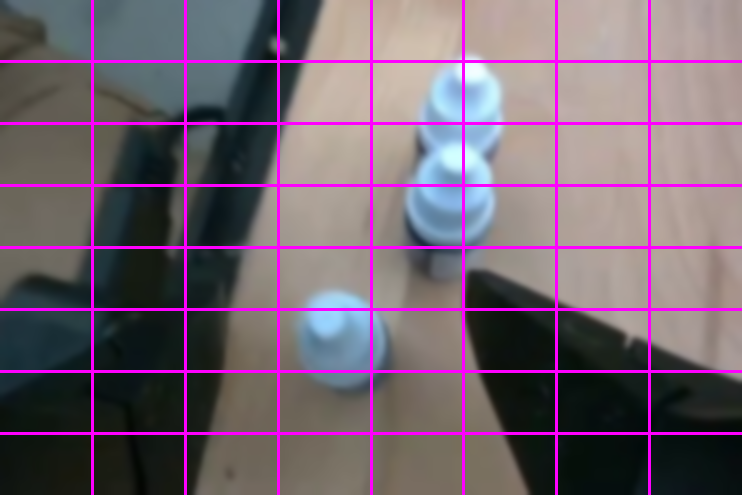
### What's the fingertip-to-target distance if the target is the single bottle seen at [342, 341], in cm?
1.9

